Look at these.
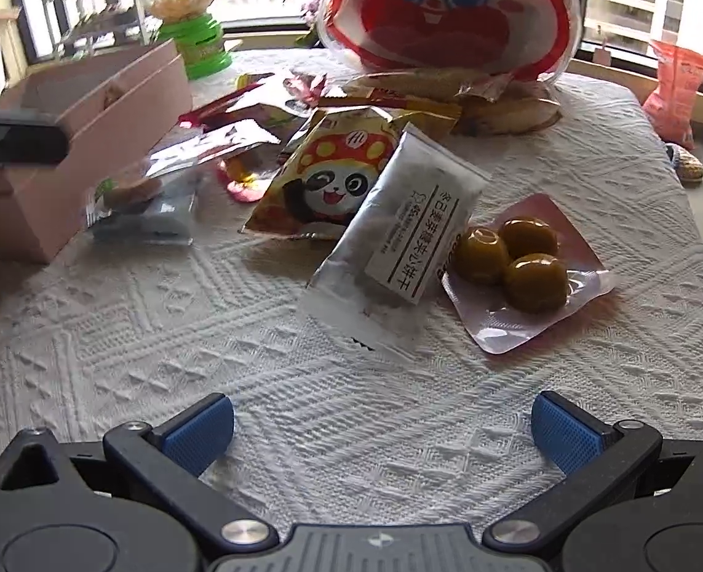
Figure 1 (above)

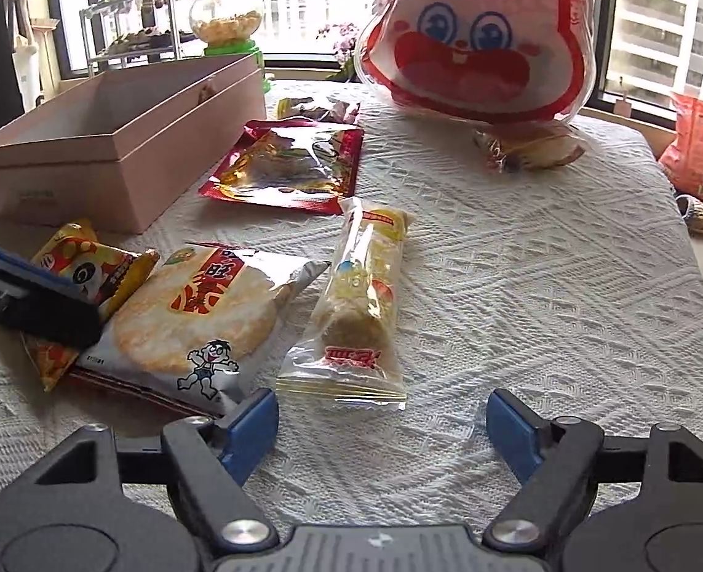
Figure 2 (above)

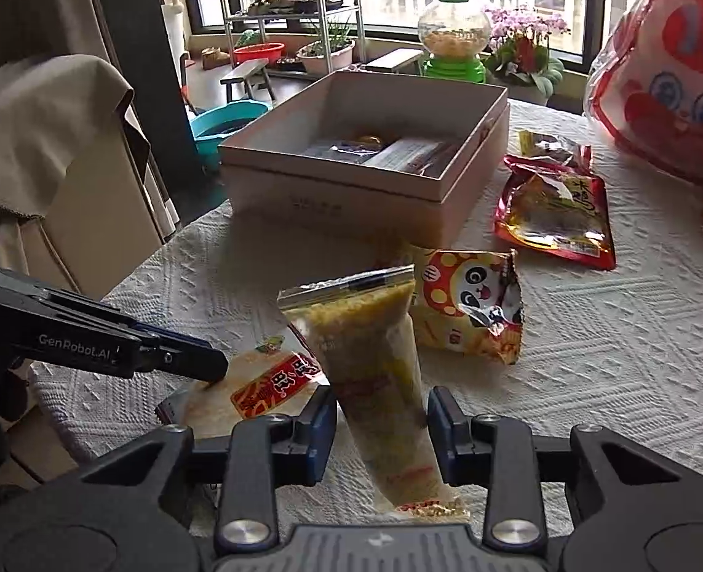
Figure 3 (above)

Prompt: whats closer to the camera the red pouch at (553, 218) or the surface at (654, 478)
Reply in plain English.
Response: Closer: the surface at (654, 478)

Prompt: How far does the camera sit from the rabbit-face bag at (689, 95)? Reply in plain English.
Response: Estimated at 31.7 cm.

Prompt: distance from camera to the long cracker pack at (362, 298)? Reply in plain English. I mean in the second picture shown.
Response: 17.4 cm, roughly.

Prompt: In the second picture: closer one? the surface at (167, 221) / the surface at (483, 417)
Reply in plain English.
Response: That would be the surface at (483, 417).

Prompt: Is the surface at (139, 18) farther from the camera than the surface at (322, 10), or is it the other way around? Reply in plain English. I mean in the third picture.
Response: My answer is the surface at (322, 10).

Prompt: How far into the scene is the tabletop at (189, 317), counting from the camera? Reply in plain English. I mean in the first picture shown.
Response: Approximately 19.0 cm.

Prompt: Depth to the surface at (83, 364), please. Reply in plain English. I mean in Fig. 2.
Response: About 16.7 cm from the camera.

